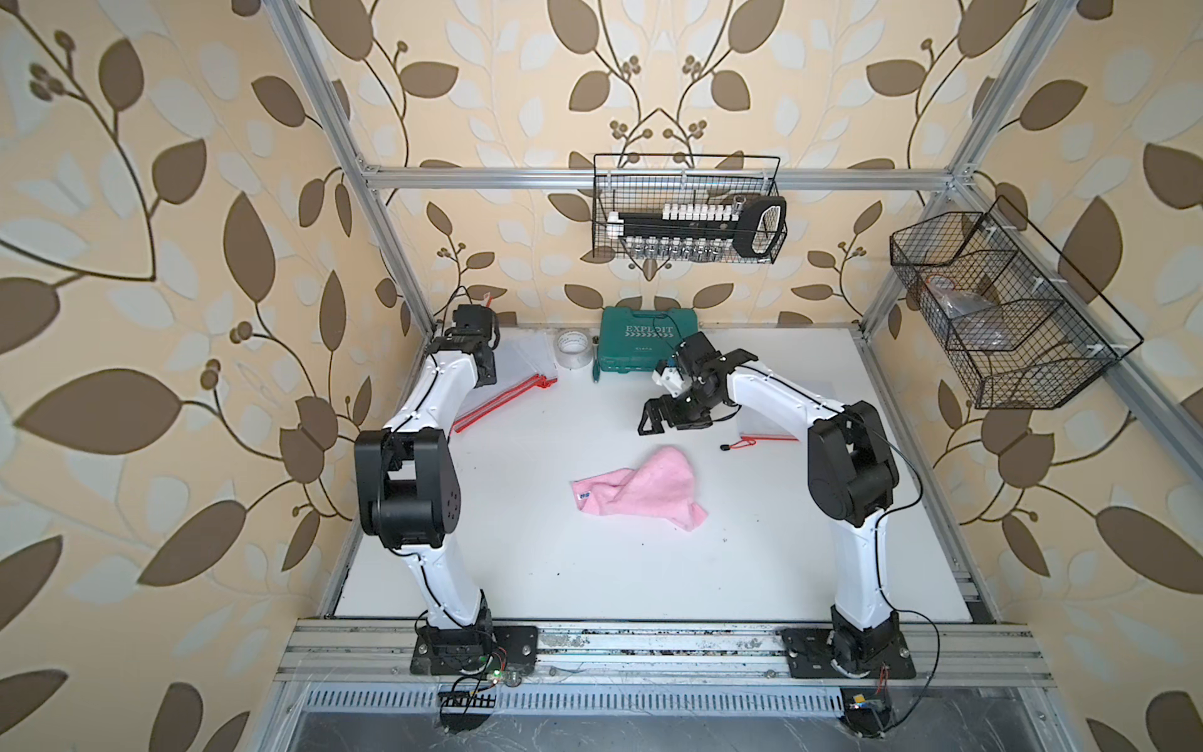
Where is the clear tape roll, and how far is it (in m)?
(573, 349), 1.168 m
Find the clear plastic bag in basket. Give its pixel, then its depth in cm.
(977, 323), 71.3 cm
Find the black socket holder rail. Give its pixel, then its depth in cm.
(678, 231), 86.0 cm
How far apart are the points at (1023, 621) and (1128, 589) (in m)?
0.21
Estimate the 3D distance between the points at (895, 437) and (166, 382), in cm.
126.1
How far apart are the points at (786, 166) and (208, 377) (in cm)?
102.2
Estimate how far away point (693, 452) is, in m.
0.98
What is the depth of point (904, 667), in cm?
74.0
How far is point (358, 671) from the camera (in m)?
0.74
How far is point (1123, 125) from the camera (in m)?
0.63
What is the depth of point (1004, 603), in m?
0.83
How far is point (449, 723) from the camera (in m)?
0.70
